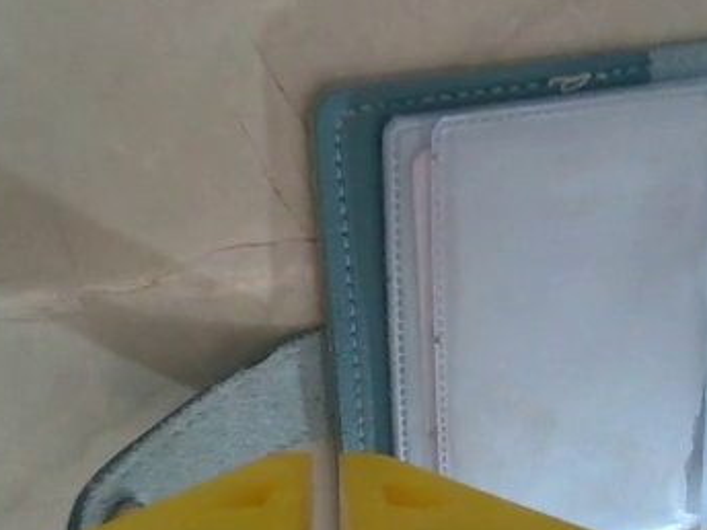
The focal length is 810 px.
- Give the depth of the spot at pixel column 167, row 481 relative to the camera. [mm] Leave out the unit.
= 121
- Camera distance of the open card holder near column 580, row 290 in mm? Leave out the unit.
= 140
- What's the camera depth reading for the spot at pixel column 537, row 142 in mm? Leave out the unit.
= 127
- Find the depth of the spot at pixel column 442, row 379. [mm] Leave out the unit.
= 143
